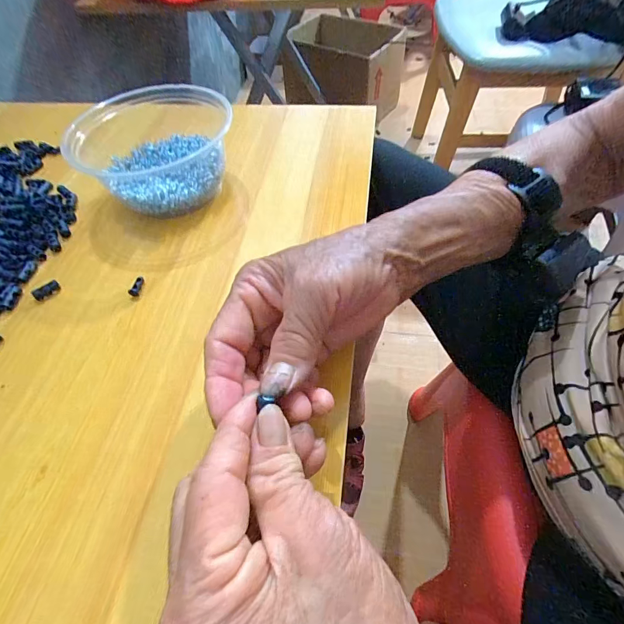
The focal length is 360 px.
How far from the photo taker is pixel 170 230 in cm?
31.4

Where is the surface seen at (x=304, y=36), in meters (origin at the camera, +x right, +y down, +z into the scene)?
(-0.027, -1.009, 1.321)

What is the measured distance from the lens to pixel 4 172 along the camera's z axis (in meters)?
0.355

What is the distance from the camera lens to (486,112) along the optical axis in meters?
1.273

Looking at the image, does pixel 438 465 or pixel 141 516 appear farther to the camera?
pixel 438 465

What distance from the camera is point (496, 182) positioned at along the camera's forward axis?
246mm

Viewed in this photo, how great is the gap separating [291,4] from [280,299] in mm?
709

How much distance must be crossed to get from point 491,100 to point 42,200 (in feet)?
4.556

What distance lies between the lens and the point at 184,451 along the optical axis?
20.9cm

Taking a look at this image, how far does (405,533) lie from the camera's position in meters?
0.602

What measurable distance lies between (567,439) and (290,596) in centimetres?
21.9

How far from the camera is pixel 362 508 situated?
0.613 metres

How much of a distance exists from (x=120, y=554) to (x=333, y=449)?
0.386 ft

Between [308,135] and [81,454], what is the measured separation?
361 mm

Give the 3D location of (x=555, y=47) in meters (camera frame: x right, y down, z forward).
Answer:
(0.487, -0.530, 0.722)

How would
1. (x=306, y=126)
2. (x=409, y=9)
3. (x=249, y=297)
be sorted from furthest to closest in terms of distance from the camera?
(x=409, y=9), (x=306, y=126), (x=249, y=297)

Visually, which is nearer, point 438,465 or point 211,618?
point 211,618

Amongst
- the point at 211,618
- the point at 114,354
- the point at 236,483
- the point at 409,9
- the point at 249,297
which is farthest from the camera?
the point at 409,9

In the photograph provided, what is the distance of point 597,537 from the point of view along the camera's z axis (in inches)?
8.84

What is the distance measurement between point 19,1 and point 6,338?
0.710m

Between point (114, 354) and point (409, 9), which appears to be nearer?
point (114, 354)

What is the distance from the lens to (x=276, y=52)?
1.338 metres

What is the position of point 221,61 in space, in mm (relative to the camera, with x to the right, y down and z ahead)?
(-322, -893, 1287)
